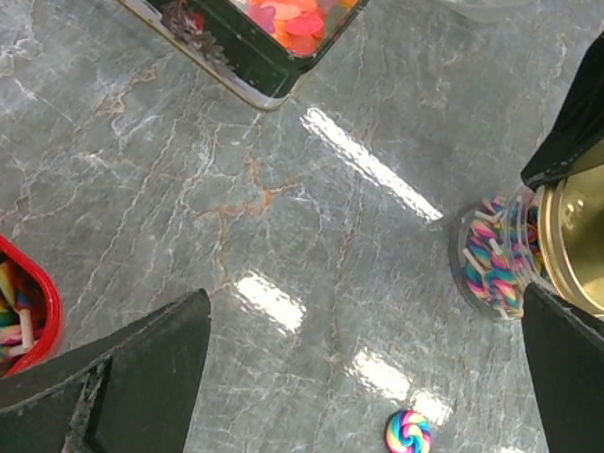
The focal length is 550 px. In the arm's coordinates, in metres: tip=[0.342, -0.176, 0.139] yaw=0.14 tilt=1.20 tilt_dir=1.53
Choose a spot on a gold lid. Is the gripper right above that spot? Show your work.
Gold lid: pixel (594, 232)
Going straight down, the gripper lands at: (256, 342)
Gap right in the picture: about 0.148 m
Gap up in the picture: about 0.052 m
Picture right, in the arm's axes = (cos(yaw), sin(yaw)) = (cos(0.14), sin(0.14)) = (0.990, 0.140)
Picture up, in the arm's axes = (-sin(yaw), cos(yaw)) = (-0.140, 0.990)
Move = gap right * picture right + gap up * picture up = 0.148 * (0.990, 0.140) + 0.052 * (-0.140, 0.990) = (0.139, 0.072) m
Goal = tip + move = (0.342, -0.176) + (0.139, 0.072) = (0.481, -0.104) m
Length of the move = sqrt(0.139^2 + 0.072^2) = 0.157 m
Lined up (within 0.02 m)? 0.157 >= 0.02, so no
